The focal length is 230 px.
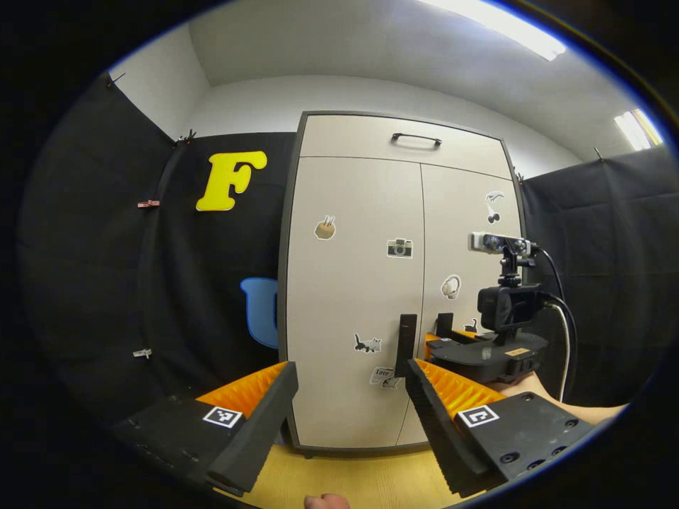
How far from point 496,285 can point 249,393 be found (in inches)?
19.03

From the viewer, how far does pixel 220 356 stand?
77.0 cm

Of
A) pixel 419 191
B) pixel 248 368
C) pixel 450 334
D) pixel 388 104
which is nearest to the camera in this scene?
pixel 450 334

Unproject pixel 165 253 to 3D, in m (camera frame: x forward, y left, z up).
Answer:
(0.789, 0.774, 0.011)

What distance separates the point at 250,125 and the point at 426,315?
1.248 meters

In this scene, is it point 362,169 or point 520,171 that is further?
point 520,171

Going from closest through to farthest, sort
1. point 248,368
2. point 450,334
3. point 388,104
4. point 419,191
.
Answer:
point 450,334 → point 419,191 → point 248,368 → point 388,104

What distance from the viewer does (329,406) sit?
38.4 centimetres

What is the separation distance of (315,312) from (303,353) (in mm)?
100

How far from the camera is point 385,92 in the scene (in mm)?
1082

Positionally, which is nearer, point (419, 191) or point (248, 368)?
point (419, 191)

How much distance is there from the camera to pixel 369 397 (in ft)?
1.254

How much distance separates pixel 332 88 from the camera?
1043 millimetres

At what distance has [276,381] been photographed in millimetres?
113

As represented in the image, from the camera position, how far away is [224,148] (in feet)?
2.845

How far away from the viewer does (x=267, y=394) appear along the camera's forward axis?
0.317 feet

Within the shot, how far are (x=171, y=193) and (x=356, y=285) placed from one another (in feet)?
3.290

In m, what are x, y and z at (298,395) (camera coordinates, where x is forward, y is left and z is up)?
(0.388, 0.091, -0.339)

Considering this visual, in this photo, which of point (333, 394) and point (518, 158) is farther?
point (518, 158)

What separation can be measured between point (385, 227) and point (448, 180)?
193 millimetres

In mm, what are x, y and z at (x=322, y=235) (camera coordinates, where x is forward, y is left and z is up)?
(417, 32, 41)

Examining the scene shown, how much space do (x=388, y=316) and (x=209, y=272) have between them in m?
0.736

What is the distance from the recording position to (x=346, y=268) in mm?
409
